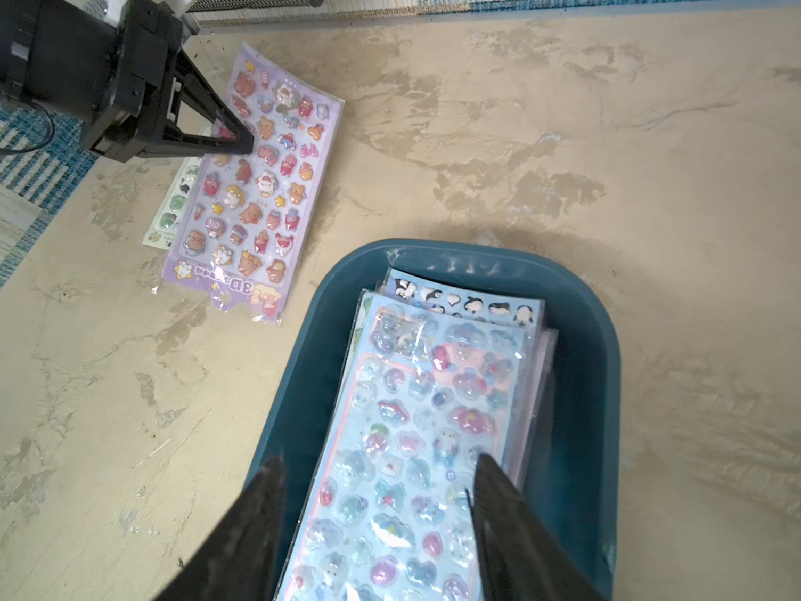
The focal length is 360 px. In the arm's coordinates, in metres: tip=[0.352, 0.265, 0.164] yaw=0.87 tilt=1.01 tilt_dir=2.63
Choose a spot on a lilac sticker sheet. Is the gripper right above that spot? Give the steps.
Lilac sticker sheet: at (260, 184)
Spot straight below the gripper: (440, 492)
Error right in the image ≈ -0.131 m
Error up in the image ≈ 0.213 m
Image right, in the arm's axes = (cos(yaw), sin(yaw)) = (cos(0.87), sin(0.87)) = (0.645, 0.764)
Image up, in the arm's axes = (-sin(yaw), cos(yaw)) = (-0.764, 0.645)
Move = error right × image right + error up × image up = -0.131 × (0.645, 0.764) + 0.213 × (-0.764, 0.645) = (-0.247, 0.037) m
Target = tip + move = (0.352, 0.265) + (-0.247, 0.037) = (0.105, 0.302) m
Length of the move = √((-0.247)² + 0.037²) = 0.250 m
Lined up (within 0.02 m)? 0.250 ≥ 0.02, so no
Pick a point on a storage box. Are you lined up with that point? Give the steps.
Storage box: at (586, 405)
Spot straight below the gripper: (440, 492)
Error right in the image ≈ 0.079 m
Error up in the image ≈ 0.039 m
Image right, in the arm's axes = (cos(yaw), sin(yaw)) = (cos(0.87), sin(0.87)) = (0.645, 0.764)
Image up, in the arm's axes = (-sin(yaw), cos(yaw)) = (-0.764, 0.645)
Move = error right × image right + error up × image up = 0.079 × (0.645, 0.764) + 0.039 × (-0.764, 0.645) = (0.021, 0.086) m
Target = tip + move = (0.352, 0.265) + (0.021, 0.086) = (0.373, 0.351) m
Length of the move = √(0.021² + 0.086²) = 0.089 m
Lined up (within 0.02 m)? 0.089 ≥ 0.02, so no
